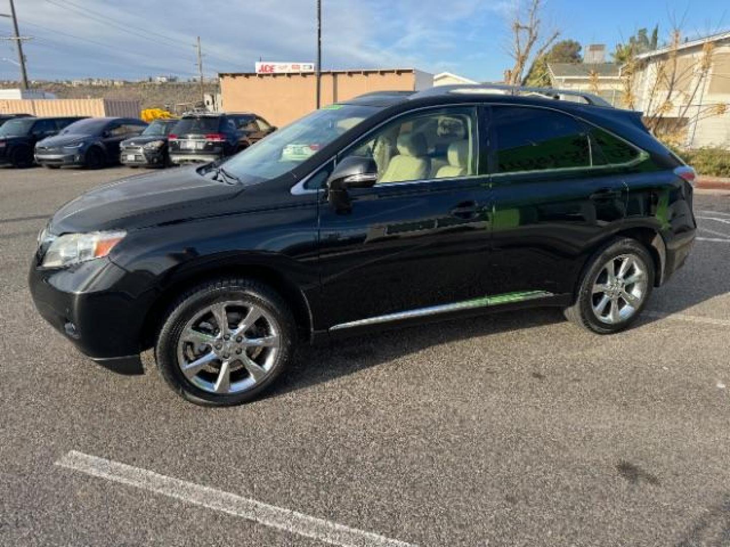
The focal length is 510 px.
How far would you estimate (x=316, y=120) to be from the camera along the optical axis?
381 cm

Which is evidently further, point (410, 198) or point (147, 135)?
point (147, 135)

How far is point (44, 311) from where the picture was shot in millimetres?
2889

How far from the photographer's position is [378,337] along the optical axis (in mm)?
3885

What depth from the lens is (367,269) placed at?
3084 millimetres

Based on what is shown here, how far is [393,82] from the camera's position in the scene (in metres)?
26.3

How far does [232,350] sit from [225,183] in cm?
103

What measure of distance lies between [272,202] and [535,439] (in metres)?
1.92

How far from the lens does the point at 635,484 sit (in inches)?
95.3

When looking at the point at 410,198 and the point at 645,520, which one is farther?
the point at 410,198

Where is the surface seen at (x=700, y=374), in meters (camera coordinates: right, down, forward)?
(2.24, 0.67, 3.43)

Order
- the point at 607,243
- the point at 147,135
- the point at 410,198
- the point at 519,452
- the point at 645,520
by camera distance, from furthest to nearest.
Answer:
the point at 147,135 > the point at 607,243 > the point at 410,198 > the point at 519,452 > the point at 645,520

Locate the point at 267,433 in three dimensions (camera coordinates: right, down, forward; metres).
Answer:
(-0.52, 0.86, 2.75)

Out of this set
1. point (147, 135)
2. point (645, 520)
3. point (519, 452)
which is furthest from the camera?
point (147, 135)

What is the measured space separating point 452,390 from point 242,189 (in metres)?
1.75

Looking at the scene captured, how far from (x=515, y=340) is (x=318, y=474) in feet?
6.58

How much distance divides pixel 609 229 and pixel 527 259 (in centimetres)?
73

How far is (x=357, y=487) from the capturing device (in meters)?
2.37

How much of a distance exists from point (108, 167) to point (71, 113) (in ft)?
60.0

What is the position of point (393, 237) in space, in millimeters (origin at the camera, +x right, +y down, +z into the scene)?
(172, -218, 3092)

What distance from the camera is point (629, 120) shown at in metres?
3.99

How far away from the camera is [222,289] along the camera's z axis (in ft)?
9.23
